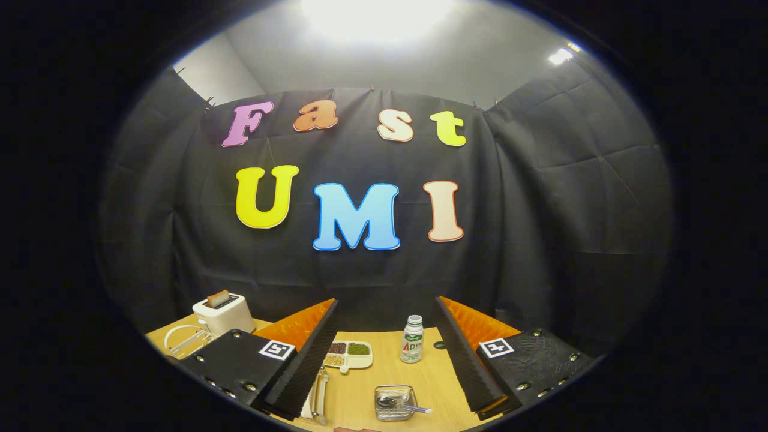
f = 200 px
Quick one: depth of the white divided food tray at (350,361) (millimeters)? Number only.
427
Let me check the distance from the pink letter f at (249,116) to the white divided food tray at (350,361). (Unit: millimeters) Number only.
1296
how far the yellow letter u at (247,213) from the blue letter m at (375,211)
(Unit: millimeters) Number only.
562
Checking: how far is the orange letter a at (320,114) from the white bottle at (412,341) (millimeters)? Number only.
1090
